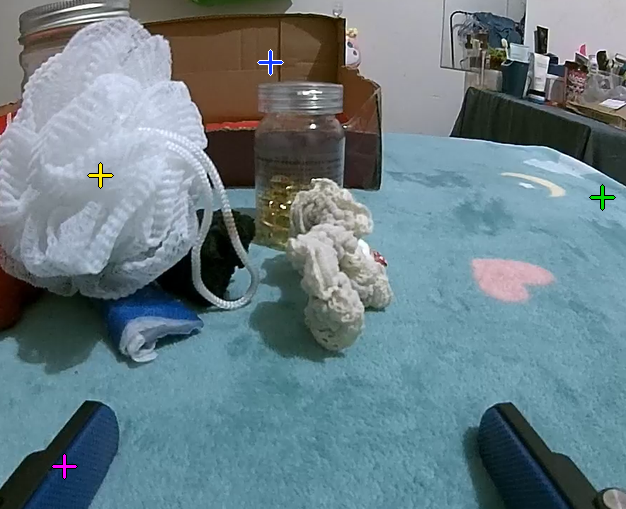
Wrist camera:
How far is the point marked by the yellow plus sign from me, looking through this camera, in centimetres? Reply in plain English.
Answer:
The camera is 10.5 centimeters from the point marked by the yellow plus sign.
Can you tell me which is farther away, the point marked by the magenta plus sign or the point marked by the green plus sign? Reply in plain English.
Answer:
The more distant is the point marked by the green plus sign.
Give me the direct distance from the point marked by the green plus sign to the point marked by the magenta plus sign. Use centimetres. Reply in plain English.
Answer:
43.2 centimeters
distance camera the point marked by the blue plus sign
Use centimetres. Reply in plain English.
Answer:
Roughly 48.6 centimeters from the viewpoint.
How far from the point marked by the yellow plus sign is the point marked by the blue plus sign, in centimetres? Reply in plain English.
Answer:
The distance is about 43.5 centimeters.
